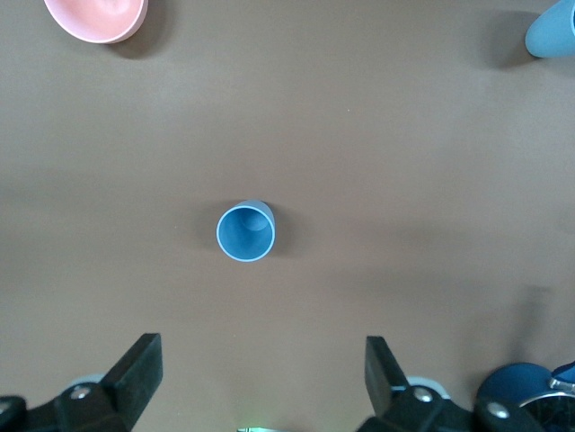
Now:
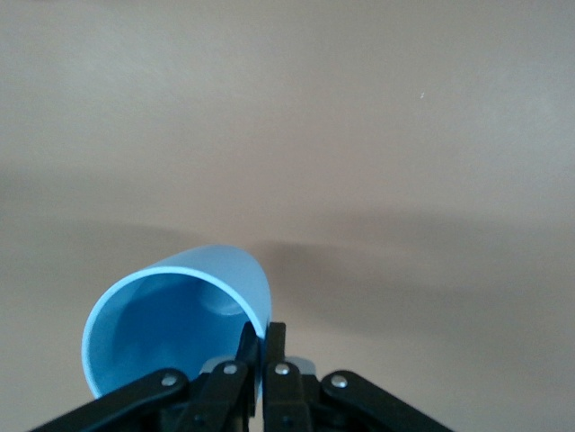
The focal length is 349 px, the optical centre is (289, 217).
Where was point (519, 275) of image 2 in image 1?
[410, 212]
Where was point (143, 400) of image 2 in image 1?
on the gripper
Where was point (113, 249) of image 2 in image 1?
[174, 200]
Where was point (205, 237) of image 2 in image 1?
[228, 192]
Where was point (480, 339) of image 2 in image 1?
[390, 252]
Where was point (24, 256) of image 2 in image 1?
[121, 206]
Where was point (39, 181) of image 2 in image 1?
[132, 161]
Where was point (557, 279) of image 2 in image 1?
[432, 214]
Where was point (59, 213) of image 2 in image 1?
[143, 180]
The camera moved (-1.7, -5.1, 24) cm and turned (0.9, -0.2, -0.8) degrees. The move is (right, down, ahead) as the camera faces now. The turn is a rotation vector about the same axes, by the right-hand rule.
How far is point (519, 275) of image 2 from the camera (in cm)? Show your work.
In image 1: (410, 212)
Lens distortion: small
With the camera's turn undone = (410, 212) rotated by (-0.9, 0.2, 0.8) degrees = (411, 219)
Parallax in x = 411 - 519 = -108 px
Pixels from centre = 411 - 289 = 122 px
Depth = (focal length * move right - pixels from centre * move ahead) / parallax = (349 * (-1.7) - 122 * 24) / (-108) = (-593.3 - 2928) / (-108) = -3521.3 / (-108) = 32.6 cm
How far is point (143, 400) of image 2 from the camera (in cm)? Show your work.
In image 1: it moves with the camera, so can't triangulate
Depth ≈ 10.0 cm
